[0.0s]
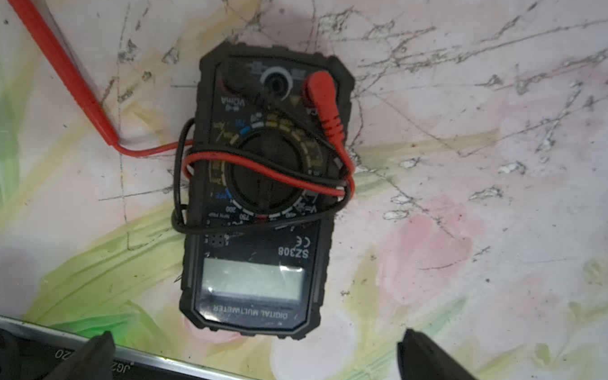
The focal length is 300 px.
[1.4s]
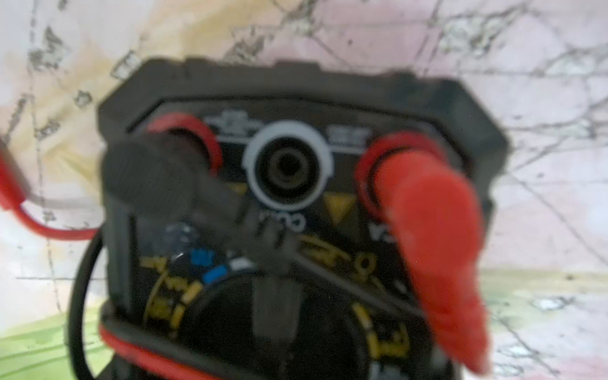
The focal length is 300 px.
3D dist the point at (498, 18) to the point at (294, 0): 4 cm
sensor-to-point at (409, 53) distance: 7 cm
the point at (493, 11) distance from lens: 7 cm
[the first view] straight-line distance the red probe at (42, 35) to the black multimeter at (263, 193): 12 cm
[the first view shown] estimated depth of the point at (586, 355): 27 cm
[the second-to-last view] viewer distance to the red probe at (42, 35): 12 cm
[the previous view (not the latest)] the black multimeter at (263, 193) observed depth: 13 cm
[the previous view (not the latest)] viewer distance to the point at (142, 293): 17 cm
